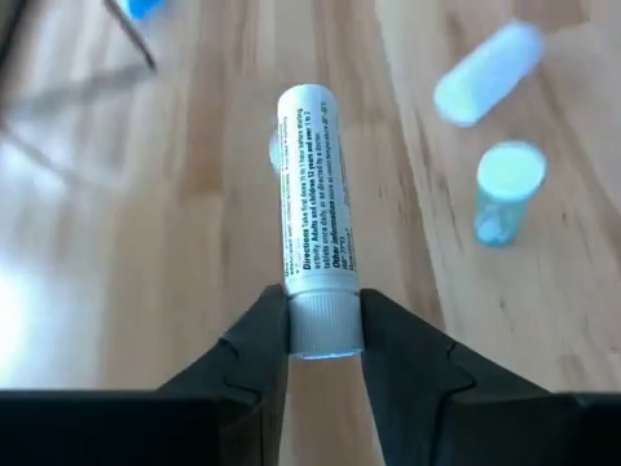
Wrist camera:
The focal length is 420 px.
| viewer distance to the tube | 0.113 m |
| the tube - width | 0.018 m |
